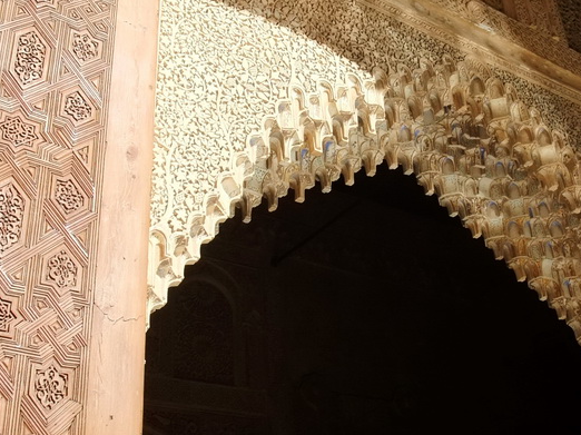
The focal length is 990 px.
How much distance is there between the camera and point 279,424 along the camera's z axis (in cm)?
560

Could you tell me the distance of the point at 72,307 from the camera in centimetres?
199

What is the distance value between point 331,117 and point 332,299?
11.5 feet

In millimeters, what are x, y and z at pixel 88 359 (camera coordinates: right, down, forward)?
(-381, 270, 1961)

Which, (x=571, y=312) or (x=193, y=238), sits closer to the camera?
(x=193, y=238)

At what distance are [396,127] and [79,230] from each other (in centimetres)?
144

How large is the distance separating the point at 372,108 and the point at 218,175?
0.71m

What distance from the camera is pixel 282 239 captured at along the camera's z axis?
616cm

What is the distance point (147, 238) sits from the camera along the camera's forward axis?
218 cm

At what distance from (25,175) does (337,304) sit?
439 centimetres

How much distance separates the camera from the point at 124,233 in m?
2.14

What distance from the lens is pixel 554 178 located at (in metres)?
3.64

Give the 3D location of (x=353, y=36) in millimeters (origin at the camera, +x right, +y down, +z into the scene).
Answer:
(201, -583, 3150)

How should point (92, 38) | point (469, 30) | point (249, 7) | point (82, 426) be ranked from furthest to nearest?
1. point (469, 30)
2. point (249, 7)
3. point (92, 38)
4. point (82, 426)

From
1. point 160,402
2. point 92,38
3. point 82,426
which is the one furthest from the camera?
point 160,402

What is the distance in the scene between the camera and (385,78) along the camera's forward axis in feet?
10.3

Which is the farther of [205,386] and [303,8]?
[205,386]

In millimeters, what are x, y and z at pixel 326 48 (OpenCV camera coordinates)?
(111, -523, 3038)

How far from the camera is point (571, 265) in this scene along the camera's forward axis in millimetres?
3799

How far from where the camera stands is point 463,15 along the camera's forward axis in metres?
3.59

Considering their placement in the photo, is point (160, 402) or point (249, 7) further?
point (160, 402)

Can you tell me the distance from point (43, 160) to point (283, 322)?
3961 millimetres

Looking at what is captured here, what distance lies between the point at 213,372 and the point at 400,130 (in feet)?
8.18
